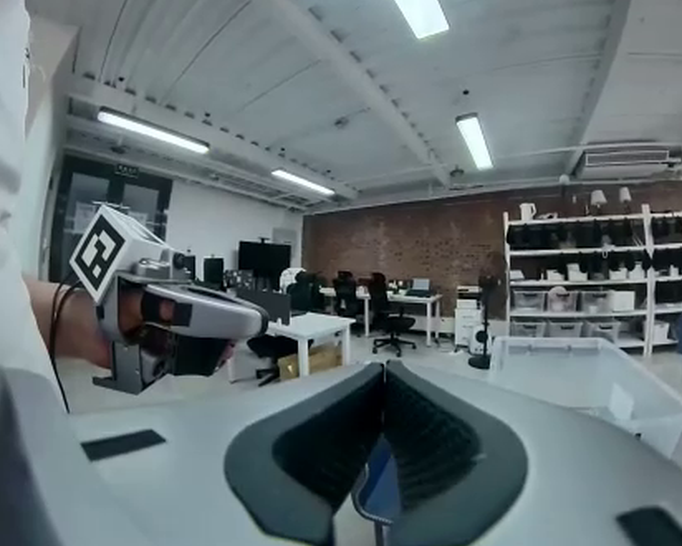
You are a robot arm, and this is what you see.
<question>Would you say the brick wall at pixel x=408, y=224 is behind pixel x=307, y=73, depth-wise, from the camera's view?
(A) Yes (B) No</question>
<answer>A</answer>
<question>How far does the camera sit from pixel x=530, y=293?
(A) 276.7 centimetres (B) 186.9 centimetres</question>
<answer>A</answer>
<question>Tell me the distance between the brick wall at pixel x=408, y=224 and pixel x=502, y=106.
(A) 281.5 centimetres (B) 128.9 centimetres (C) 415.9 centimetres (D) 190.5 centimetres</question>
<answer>A</answer>
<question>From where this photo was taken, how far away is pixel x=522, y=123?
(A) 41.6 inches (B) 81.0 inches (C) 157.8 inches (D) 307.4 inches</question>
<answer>B</answer>
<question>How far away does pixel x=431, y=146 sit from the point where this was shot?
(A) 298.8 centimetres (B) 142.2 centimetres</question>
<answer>A</answer>
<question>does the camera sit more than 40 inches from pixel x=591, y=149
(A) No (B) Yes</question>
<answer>B</answer>
